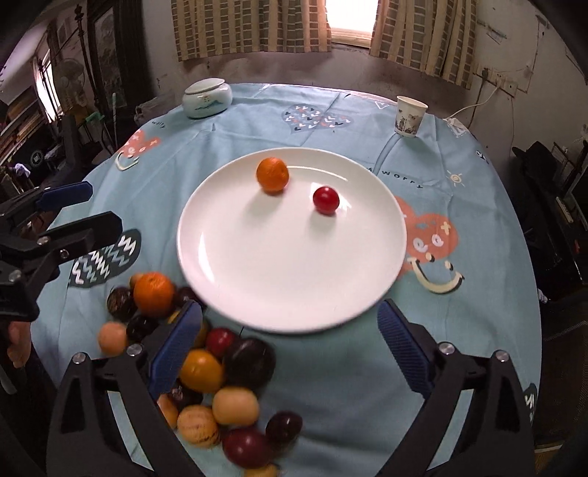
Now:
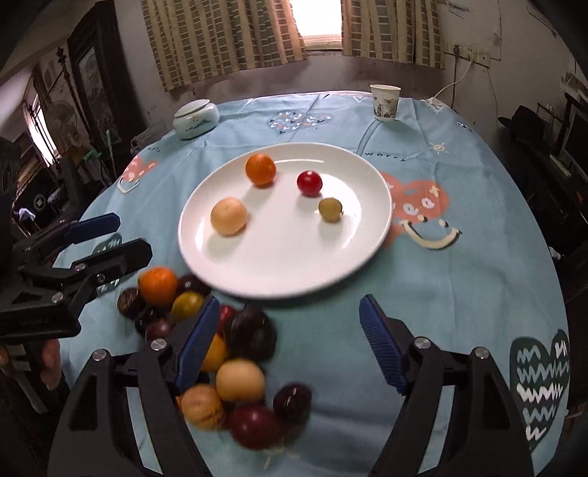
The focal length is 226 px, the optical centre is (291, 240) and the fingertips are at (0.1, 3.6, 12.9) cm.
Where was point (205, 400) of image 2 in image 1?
[203, 423]
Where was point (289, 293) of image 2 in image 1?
[291, 328]
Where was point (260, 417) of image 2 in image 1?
[254, 441]
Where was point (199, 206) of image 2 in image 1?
[202, 204]
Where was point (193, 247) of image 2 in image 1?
[192, 253]
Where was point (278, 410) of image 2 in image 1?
[270, 435]
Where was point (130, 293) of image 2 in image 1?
[121, 294]
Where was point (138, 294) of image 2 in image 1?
[129, 296]
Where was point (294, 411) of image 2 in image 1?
[286, 439]
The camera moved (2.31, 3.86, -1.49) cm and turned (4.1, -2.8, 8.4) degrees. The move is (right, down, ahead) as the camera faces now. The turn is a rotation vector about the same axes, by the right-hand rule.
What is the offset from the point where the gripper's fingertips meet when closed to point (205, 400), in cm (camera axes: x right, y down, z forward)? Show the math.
Same point in image 1: (203, 423)
Lens distortion: too large to triangulate
Estimated depth ≈ 12.5 cm
Right of the camera ≈ -6.2 cm
Down from the camera ≈ 11.7 cm
From the fingertips = (right, down, depth) - fingertips = (-6.2, 11.7, 12.5) - (0.1, 3.6, 12.9) = (-6.3, 8.1, -0.4) cm
Between the fingers? no
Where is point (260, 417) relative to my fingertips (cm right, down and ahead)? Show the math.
Same point in image 1: (254, 441)
Lens distortion: too large to triangulate
Estimated depth ≈ 11.8 cm
Right of the camera ≈ -2.1 cm
Down from the camera ≈ 12.1 cm
From the fingertips = (right, down, depth) - fingertips = (-2.1, 12.1, 11.8) - (0.1, 3.6, 12.9) = (-2.2, 8.5, -1.1) cm
Between the fingers? no
